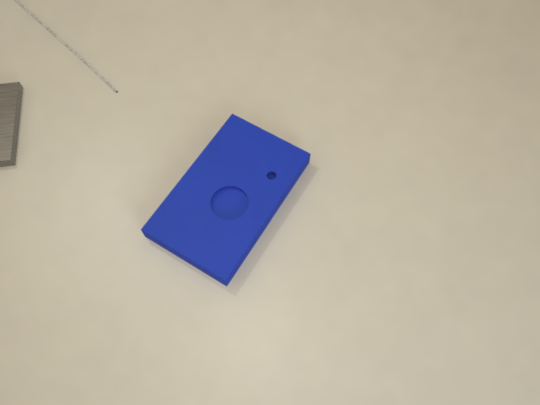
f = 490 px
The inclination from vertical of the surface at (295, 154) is 90°.
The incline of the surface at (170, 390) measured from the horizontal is 0°.
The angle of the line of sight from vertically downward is 26°.
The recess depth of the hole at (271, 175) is 0.8 centimetres.
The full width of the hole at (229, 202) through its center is 4.1 centimetres.
